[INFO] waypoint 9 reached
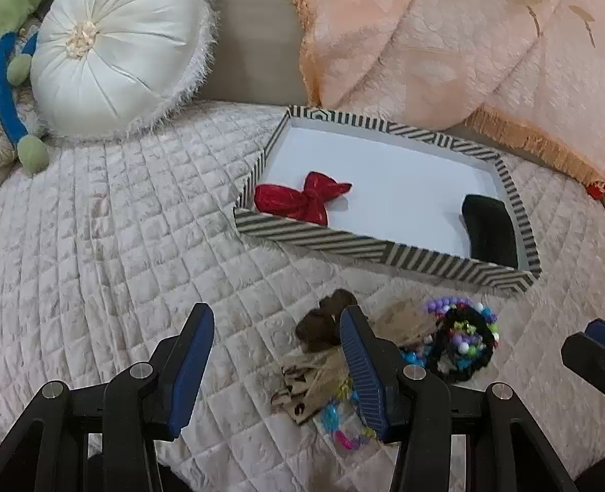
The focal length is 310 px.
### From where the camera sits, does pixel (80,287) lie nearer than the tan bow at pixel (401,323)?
nope

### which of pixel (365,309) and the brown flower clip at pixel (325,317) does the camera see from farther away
pixel (365,309)

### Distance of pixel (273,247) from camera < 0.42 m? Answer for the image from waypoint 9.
yep

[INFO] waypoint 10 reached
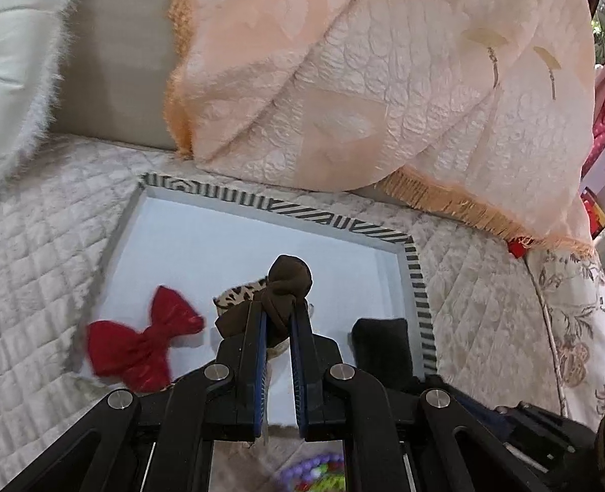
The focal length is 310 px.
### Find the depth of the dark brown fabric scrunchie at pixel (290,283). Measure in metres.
about 0.12 m

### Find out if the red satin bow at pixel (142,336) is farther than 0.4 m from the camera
nope

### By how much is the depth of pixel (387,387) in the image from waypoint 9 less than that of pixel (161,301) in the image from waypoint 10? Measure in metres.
0.18 m

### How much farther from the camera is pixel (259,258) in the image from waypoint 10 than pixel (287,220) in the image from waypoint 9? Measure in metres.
0.05 m

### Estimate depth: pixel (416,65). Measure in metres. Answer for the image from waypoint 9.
about 0.41 m

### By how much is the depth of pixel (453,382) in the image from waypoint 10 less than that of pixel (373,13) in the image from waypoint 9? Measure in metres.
0.05 m

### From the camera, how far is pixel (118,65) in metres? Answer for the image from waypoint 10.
about 0.32 m

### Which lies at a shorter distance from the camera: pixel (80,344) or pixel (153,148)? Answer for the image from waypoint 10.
pixel (80,344)

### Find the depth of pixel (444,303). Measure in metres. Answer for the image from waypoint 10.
about 0.38 m

